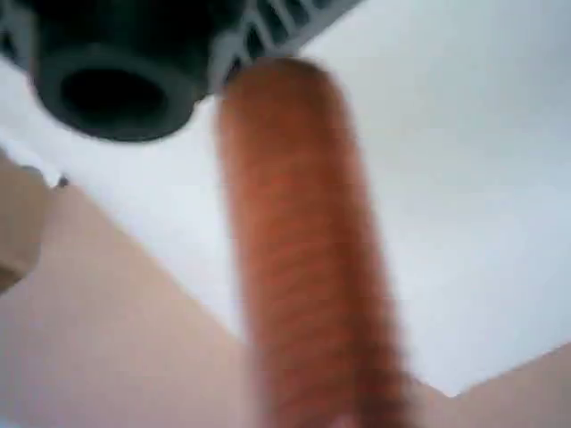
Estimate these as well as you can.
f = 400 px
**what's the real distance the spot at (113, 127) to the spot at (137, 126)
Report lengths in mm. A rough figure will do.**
5 millimetres

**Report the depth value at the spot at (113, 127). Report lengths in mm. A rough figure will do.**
77 millimetres

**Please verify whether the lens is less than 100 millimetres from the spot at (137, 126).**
yes

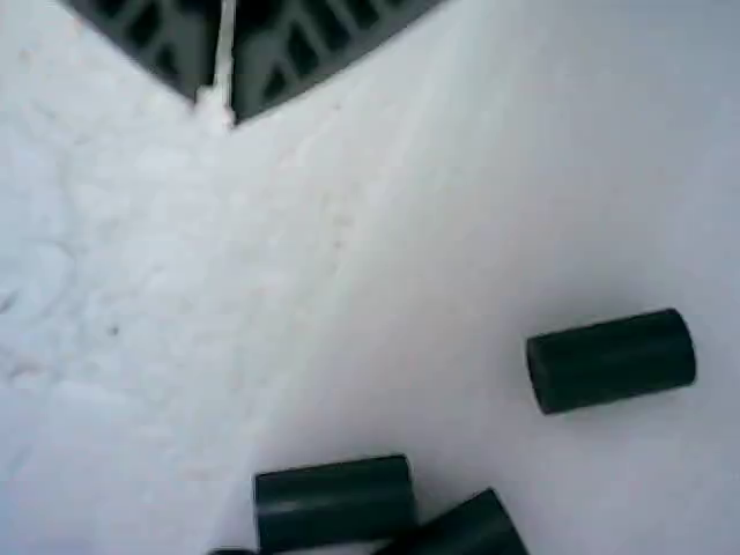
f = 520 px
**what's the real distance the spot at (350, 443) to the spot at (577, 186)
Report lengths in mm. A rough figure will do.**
181 millimetres

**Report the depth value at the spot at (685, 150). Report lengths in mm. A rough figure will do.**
290 millimetres

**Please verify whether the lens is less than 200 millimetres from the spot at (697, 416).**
no

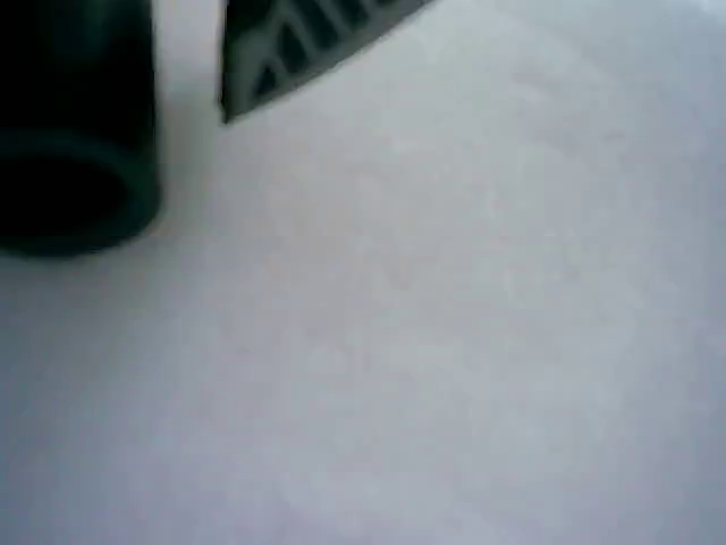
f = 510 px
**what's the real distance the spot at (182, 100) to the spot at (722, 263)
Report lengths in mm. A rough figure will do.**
143 millimetres

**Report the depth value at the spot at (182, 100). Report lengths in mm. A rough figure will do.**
124 millimetres

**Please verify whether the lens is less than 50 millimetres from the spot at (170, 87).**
no

